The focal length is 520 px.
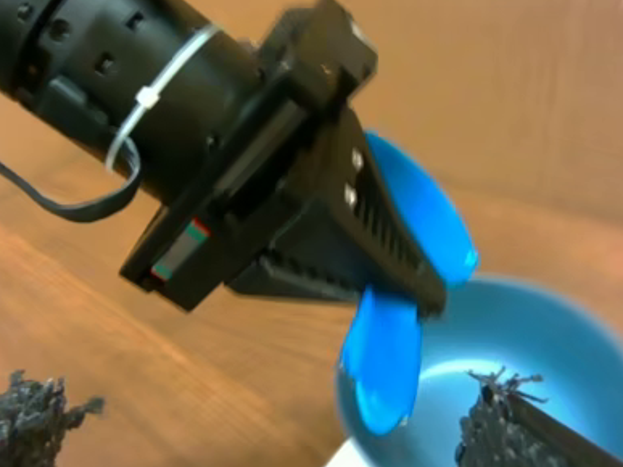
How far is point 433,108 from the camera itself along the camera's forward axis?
623 millimetres

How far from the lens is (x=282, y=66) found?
12.6 centimetres

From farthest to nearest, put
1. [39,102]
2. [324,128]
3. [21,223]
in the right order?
[21,223] > [324,128] > [39,102]

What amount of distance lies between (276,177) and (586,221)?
0.517 metres

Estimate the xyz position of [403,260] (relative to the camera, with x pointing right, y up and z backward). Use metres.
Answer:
(0.031, -0.009, -0.181)

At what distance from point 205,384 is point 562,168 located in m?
0.425

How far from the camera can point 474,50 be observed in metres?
0.555

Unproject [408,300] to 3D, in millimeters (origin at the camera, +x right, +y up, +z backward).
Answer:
(32, -22, -179)

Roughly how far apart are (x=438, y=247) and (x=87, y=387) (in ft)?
1.224

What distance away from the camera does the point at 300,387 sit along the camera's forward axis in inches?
17.60

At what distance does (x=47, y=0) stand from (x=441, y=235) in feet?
0.665

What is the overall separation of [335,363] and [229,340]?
0.107 meters

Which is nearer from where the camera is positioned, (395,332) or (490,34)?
(395,332)

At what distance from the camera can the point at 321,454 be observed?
396 millimetres

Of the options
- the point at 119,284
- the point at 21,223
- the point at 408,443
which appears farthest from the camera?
the point at 21,223

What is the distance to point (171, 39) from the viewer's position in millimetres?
140

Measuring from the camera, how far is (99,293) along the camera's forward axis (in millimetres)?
588

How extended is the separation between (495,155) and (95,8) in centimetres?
54.3

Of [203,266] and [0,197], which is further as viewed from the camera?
[0,197]

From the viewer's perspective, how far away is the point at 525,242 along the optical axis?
55.8 centimetres

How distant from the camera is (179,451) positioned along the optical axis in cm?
41.2

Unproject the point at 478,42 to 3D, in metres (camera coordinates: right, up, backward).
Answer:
(0.173, 0.198, -0.549)

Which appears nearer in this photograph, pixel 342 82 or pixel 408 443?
pixel 342 82
